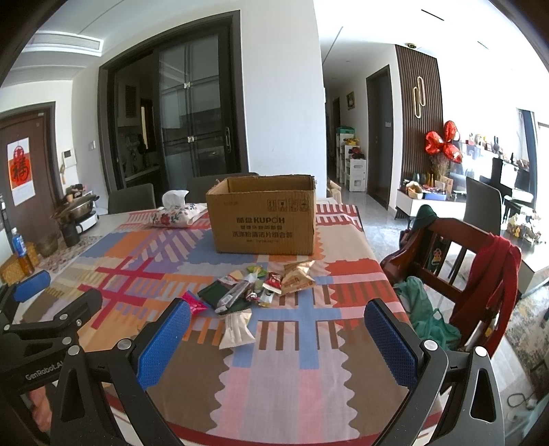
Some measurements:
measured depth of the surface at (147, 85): 2.364 m
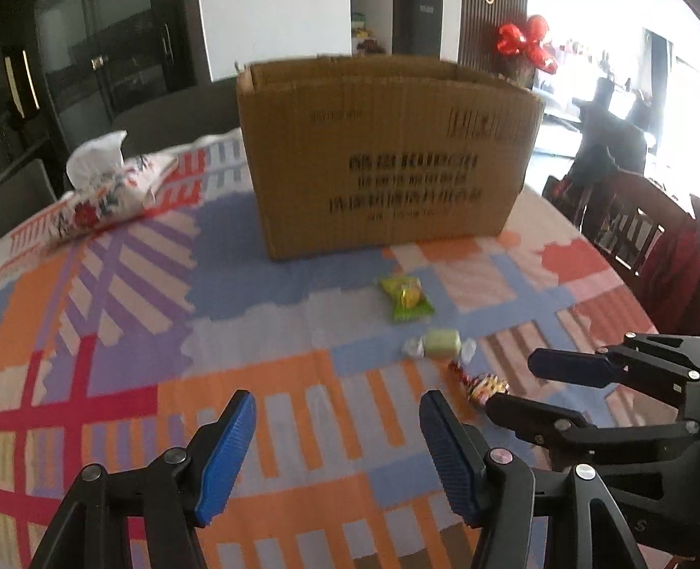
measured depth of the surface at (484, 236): 0.295 m
